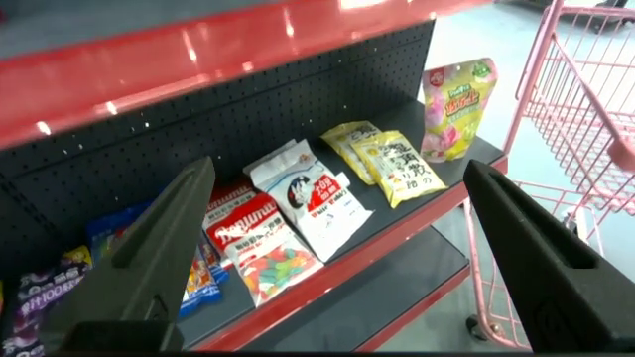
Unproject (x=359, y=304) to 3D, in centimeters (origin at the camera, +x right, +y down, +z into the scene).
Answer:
(11.9, 33.8, 90.0)

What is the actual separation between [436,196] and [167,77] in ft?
1.85

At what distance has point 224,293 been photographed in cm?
50.4

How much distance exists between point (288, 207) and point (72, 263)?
0.36 metres

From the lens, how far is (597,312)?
2.62 inches

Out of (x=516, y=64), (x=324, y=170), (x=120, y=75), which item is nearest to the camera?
(x=120, y=75)

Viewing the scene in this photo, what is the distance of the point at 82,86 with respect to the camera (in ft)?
0.60

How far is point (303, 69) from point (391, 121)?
28.7cm

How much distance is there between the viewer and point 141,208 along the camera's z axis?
1.916 feet

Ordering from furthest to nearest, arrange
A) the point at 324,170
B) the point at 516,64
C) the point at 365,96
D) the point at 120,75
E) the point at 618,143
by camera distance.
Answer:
the point at 516,64, the point at 365,96, the point at 324,170, the point at 618,143, the point at 120,75

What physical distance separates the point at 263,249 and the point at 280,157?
0.627 ft

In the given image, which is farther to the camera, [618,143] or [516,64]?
[516,64]

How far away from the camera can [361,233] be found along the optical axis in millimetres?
587

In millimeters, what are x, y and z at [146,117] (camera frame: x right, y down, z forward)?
(-280, -109, 529)

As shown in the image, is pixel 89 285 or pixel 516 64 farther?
pixel 516 64

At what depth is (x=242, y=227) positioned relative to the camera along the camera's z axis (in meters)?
0.54

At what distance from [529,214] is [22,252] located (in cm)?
70.8

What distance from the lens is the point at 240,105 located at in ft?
2.01

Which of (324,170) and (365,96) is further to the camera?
(365,96)

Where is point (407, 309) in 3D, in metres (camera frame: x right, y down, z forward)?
(0.250, 0.350, 0.894)

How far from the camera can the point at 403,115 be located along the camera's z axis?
836mm

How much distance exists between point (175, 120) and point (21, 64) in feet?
1.32

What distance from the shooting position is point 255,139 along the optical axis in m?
0.68
